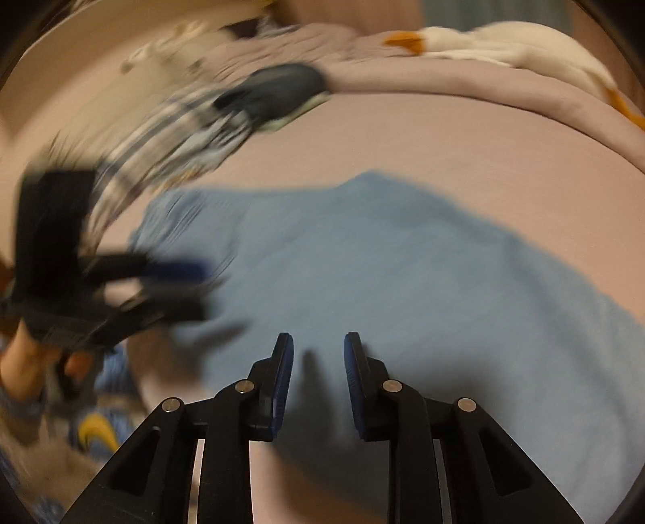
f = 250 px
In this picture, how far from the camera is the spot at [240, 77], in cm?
57.3 cm
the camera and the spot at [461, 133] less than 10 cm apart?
No
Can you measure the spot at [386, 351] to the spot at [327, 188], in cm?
18.2 cm
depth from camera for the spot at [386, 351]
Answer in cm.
13.3 cm
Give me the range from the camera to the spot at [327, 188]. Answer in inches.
9.9 in
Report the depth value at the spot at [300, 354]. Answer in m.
0.147 m
